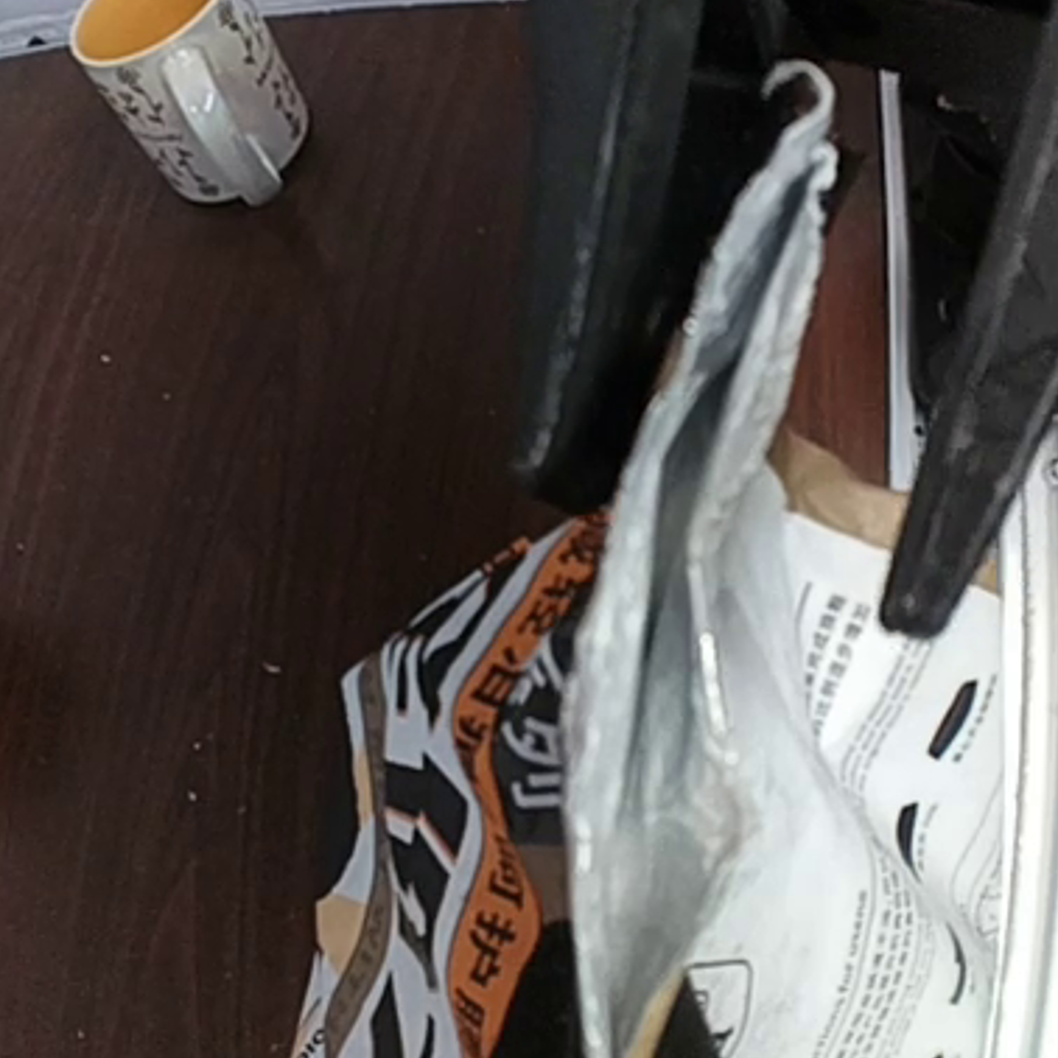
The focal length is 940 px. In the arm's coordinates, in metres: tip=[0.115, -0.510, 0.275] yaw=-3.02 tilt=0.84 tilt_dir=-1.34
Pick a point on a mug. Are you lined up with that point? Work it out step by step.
Mug: pixel (174, 48)
Going straight down, the gripper lands at: (683, 890)
Gap right in the image: about -0.210 m
Gap up in the image: about 0.328 m
Image right, in the arm's axes = (cos(yaw), sin(yaw)) = (cos(-3.02), sin(-3.02)) = (-0.993, -0.121)
Image up, in the arm's axes = (-sin(yaw), cos(yaw)) = (0.121, -0.993)
Move = gap right * image right + gap up * image up = -0.210 * (-0.993, -0.121) + 0.328 * (0.121, -0.993) = (0.248, -0.300) m
New position = tip + move = (0.115, -0.510) + (0.248, -0.300) = (0.363, -0.810) m
Length of the move = sqrt(0.248^2 + (-0.300)^2) = 0.389 m
Lined up (within 0.02 m)? 0.389 >= 0.02, so no
